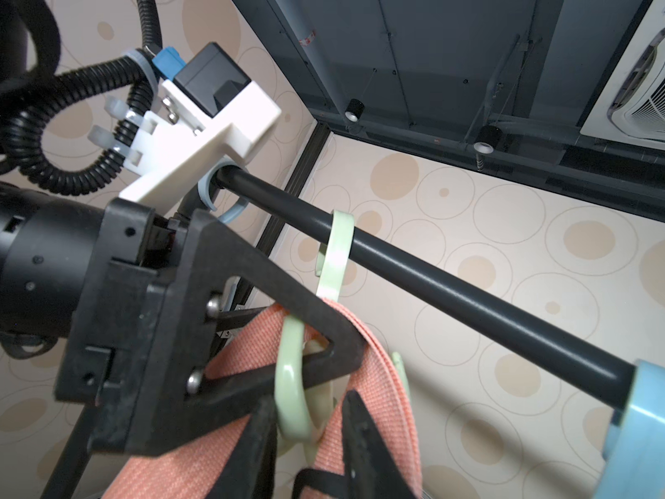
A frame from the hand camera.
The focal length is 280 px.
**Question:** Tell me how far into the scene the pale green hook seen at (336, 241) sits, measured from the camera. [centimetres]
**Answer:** About 16.4 cm.

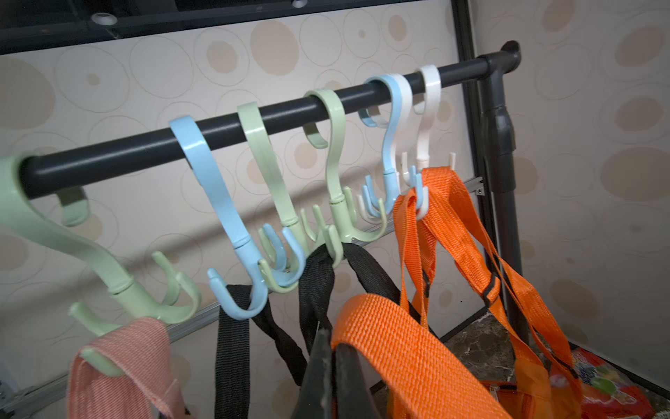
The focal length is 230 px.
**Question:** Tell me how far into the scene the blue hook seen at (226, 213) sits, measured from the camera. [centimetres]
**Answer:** About 16.3 cm.

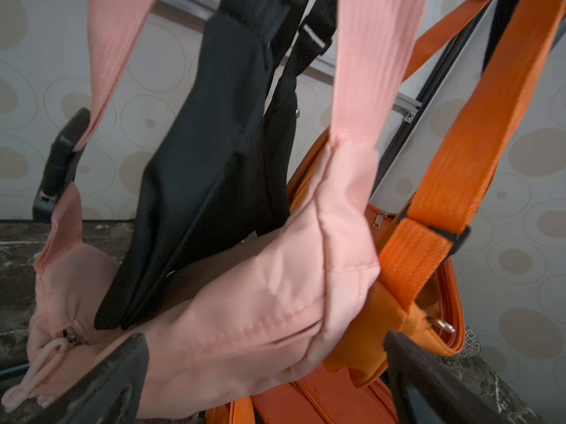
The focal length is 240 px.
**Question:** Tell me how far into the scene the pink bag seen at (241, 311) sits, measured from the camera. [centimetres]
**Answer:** About 10.4 cm.

